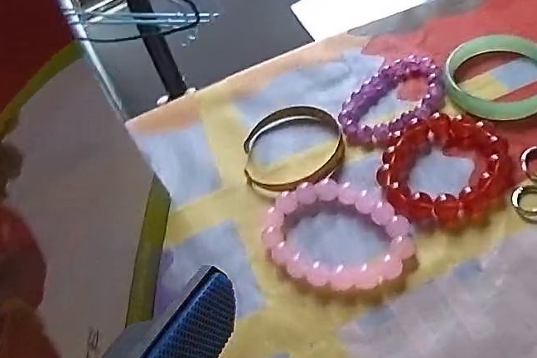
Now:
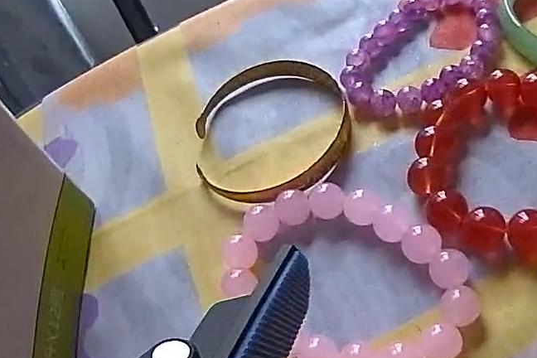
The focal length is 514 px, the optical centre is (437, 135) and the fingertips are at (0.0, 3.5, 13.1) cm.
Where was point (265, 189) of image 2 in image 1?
[290, 182]
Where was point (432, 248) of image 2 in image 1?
[388, 215]
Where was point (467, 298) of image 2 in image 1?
[407, 242]
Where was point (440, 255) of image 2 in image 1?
[392, 219]
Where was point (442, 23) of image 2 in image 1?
[406, 83]
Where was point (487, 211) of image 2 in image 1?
[421, 194]
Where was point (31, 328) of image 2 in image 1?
[132, 266]
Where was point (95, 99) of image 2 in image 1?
[165, 127]
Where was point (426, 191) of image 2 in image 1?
[387, 184]
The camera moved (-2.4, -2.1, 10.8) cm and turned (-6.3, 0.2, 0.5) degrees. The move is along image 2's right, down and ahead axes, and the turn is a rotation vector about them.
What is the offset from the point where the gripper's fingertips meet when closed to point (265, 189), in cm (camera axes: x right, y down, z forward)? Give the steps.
Same point in image 1: (290, 182)
Lens distortion: small
Without the rotation = (290, 182) rotated by (6.3, -0.2, -0.5) degrees = (289, 127)
Shift in y = 127 - 189 = -62 px
Pixels from centre = 127 - 135 = -8 px
Depth = (focal length · move down - pixels from centre · move ahead) / shift = (514 · (-2.1) - (-8) · 10.8) / (-62) = (-1079.4 - (-86.4)) / (-62) = -993 / (-62) = 16.0 cm
Right of the camera ≈ -5.6 cm
Down from the camera ≈ 1.7 cm
Offset = (right, down, depth) - fingertips = (-5.6, 1.7, 16.0) - (0.0, 3.5, 13.1) = (-5.6, -1.8, 2.9) cm
Between the fingers? no
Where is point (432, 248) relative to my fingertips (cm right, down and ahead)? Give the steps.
Same point in image 1: (388, 215)
Lens distortion: small
Without the rotation = (388, 215) rotated by (6.3, -0.2, -0.5) degrees = (387, 158)
Shift in y = 158 - 248 = -90 px
Pixels from centre = 158 - 135 = 23 px
Depth = (focal length · move down - pixels from centre · move ahead) / shift = (514 · (-2.1) - 23 · 10.8) / (-90) = (-1079.4 - 248.4) / (-90) = -1327.8 / (-90) = 14.8 cm
Right of the camera = (x - centre x) · depth / focal length = (432 - 437) · 14.8 / 514 = -0.1 cm
Down from the camera = (y - centre y) · depth / focal length = (248 - 135) · 14.8 / 514 = 3.3 cm
Offset = (right, down, depth) - fingertips = (-0.1, 3.3, 14.8) - (0.0, 3.5, 13.1) = (-0.1, -0.2, 1.7) cm
Between the fingers? no
